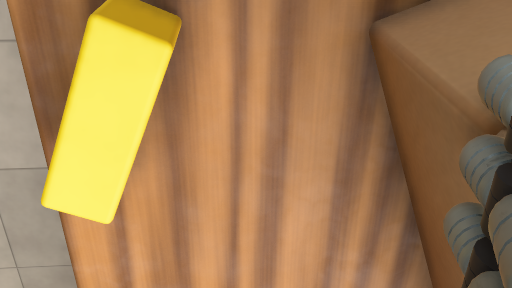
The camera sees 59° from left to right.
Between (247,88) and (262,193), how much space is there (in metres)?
0.121

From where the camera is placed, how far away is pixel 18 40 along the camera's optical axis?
15.59 inches

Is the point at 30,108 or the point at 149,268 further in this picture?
the point at 30,108

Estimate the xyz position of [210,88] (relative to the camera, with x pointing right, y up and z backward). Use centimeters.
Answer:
(-4.3, 5.2, -42.7)

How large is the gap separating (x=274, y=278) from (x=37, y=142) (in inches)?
36.76

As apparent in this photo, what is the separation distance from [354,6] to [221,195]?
0.231 m

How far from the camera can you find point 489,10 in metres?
0.335

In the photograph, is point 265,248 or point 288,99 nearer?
point 288,99

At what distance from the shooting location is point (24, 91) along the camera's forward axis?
3.811ft

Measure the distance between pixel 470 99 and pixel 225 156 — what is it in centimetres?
26.4

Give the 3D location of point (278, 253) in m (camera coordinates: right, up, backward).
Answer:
(0.026, -0.127, -0.529)

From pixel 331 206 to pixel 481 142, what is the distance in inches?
12.23

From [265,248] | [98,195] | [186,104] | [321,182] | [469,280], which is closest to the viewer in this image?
[469,280]

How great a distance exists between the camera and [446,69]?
284 millimetres

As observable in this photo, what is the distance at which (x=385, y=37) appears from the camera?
0.369 m

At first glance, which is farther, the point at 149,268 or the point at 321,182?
the point at 149,268

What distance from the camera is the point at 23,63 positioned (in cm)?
40.6

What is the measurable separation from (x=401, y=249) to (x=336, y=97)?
0.218 meters

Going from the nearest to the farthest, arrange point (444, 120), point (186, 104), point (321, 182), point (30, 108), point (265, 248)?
point (444, 120), point (186, 104), point (321, 182), point (265, 248), point (30, 108)

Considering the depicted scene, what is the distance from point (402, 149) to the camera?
0.444 metres

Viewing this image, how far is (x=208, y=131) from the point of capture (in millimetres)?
449

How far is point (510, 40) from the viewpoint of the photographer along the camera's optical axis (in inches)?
11.25

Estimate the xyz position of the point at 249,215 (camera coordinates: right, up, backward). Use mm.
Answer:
(-7, -79, -500)
